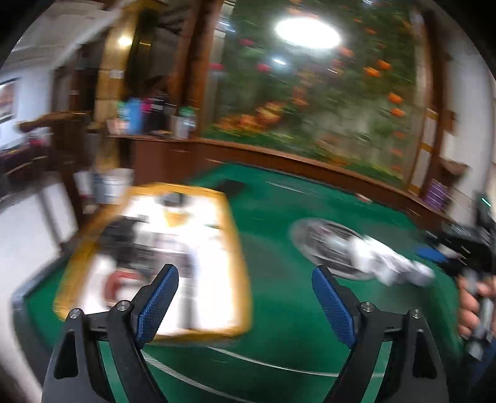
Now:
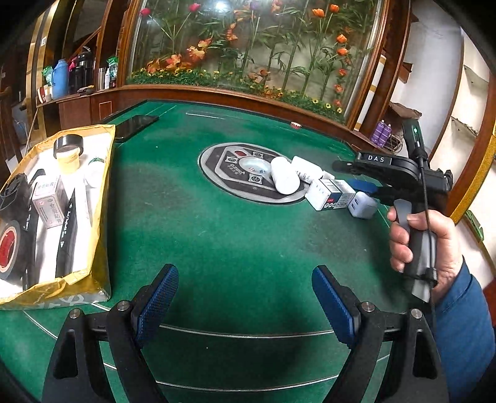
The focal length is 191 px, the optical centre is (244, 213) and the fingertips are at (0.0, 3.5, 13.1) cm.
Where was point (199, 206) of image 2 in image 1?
[298, 278]
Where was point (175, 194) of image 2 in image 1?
[277, 266]
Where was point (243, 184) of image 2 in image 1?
[330, 262]
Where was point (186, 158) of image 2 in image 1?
[281, 232]
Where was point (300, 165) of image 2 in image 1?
[374, 246]
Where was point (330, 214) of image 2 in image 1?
[398, 291]
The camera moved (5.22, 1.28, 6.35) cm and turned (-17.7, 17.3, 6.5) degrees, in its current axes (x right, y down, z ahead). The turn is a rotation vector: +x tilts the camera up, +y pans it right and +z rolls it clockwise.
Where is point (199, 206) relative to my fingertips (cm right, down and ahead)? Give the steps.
Match in image 1: (298, 278)
Lens distortion: too large to triangulate
Depth ≈ 21.5 cm
Right of the camera = (x - centre x) * depth / focal length = (199 - 244) * 21.5 / 191 = -5.1 cm
Down from the camera = (y - centre y) * depth / focal length = (206 - 213) * 21.5 / 191 = -0.8 cm
Offset = (right, down, depth) - fingertips = (-5.1, -0.8, 21.5) - (0.0, 3.5, 13.1) = (-5.1, -4.3, 8.4) cm
Would closing now pinch that exact spot? no
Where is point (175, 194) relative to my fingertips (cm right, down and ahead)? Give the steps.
Match in image 1: (277, 266)
Lens distortion: too large to triangulate
Depth ≈ 22.1 cm
Right of the camera ≈ -8.5 cm
Down from the camera ≈ -2.3 cm
Offset = (right, down, depth) - fingertips = (-8.5, -2.3, 22.1) - (0.0, 3.5, 13.1) = (-8.5, -5.8, 9.0) cm
Would closing now pinch that exact spot? no
